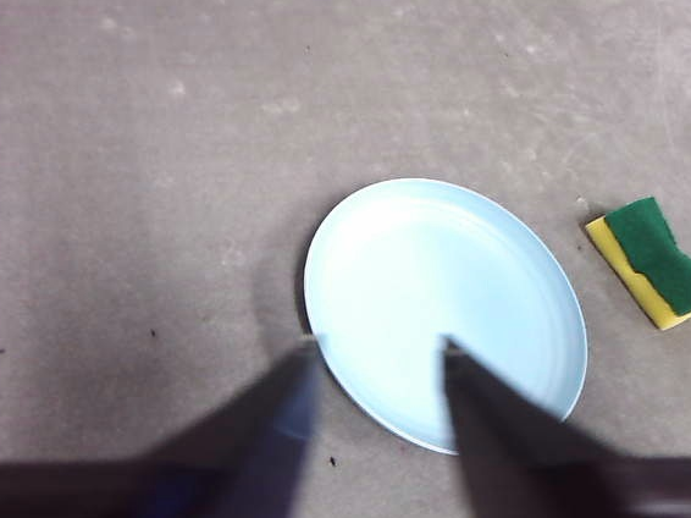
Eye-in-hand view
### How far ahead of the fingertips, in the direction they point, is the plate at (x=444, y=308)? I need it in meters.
roughly 0.229 meters

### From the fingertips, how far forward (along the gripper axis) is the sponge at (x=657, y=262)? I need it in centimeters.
roughly 29.1 centimeters

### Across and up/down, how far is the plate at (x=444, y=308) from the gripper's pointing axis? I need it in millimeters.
45 millimeters right, then 107 millimeters down

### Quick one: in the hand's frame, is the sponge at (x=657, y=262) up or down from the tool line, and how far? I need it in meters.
0.097 meters down

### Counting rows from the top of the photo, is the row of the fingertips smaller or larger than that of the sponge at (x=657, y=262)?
larger

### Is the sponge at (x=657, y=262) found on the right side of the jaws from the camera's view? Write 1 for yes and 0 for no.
1

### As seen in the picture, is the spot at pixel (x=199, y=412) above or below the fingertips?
below

